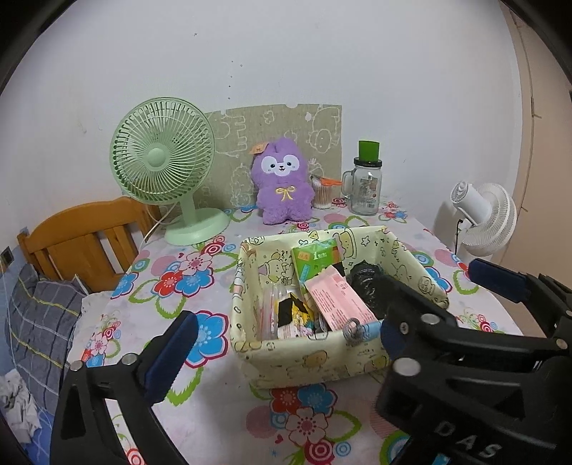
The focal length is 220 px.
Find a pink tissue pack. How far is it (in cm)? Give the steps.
Position in the image: (338, 302)
Endpoints: (322, 313), (355, 291)
Size in pixels = sqrt((355 - 322)^2 + (313 - 291)^2) = 40 px
True size ≈ 3.9 cm
Depth = focal length * true size / size in pixels = 220 * 3.9 / 40 = 21.4 cm
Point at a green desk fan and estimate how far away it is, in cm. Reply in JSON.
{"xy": [161, 151], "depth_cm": 30.9}
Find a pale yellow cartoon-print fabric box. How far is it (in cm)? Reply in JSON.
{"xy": [320, 357], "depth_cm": 15.3}
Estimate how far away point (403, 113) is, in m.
0.522
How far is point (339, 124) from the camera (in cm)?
53.6
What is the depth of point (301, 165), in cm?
51.3
